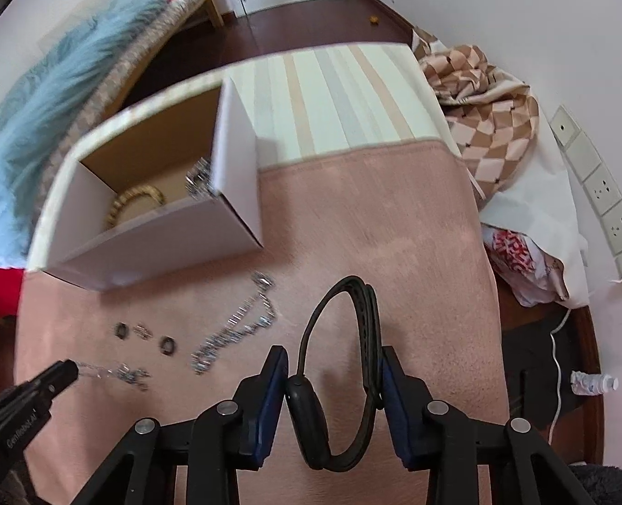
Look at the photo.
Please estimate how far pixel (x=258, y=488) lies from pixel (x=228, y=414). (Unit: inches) That's roughly 4.8 inches.
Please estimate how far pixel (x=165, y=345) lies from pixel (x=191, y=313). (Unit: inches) That's roughly 1.3 inches.
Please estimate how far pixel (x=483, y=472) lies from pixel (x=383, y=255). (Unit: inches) That's roughly 6.7 inches.
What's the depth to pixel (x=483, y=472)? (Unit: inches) 4.7 inches or so.
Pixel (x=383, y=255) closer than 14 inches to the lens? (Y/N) Y.
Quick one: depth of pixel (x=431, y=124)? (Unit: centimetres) It's 22.5 centimetres away.
